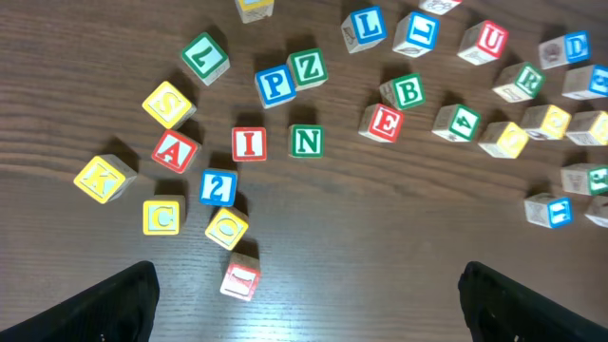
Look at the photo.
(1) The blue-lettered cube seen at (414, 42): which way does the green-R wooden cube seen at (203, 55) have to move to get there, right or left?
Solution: right
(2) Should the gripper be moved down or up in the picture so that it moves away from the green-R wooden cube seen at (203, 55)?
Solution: down
